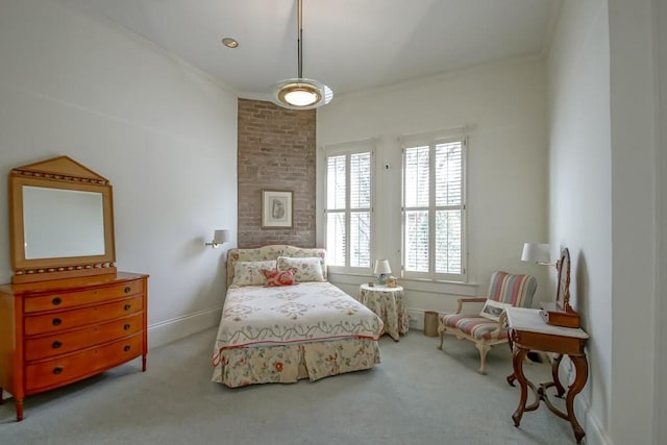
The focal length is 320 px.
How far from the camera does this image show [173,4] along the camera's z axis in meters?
2.96

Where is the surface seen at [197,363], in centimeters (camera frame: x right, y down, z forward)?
(-141, 146, 327)

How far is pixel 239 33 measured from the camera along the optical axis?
11.2 feet

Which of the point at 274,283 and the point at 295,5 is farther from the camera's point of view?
the point at 274,283

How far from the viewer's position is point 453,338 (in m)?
4.03

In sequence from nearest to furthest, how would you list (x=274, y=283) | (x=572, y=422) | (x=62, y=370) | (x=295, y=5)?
(x=572, y=422)
(x=62, y=370)
(x=295, y=5)
(x=274, y=283)

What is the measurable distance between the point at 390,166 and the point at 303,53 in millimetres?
1874

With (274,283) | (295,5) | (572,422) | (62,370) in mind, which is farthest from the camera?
(274,283)

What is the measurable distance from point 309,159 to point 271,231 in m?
1.31

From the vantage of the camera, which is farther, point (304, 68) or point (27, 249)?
point (304, 68)

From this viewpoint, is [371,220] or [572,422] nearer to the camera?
[572,422]

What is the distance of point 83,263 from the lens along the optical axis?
3.02 m

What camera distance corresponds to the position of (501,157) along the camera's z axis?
3.92 meters

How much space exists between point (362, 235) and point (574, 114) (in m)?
2.92

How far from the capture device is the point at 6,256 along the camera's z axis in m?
2.56

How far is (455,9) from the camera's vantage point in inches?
119

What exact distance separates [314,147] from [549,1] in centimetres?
332

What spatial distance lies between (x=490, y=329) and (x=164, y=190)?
12.9ft

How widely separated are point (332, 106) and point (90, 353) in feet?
14.1

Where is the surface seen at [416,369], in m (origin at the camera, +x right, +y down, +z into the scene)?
(0.82, 1.45, 3.12)

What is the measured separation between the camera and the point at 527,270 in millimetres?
3775

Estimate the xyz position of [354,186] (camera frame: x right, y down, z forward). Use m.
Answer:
(0.33, -0.56, 4.84)

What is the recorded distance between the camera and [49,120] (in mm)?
2834
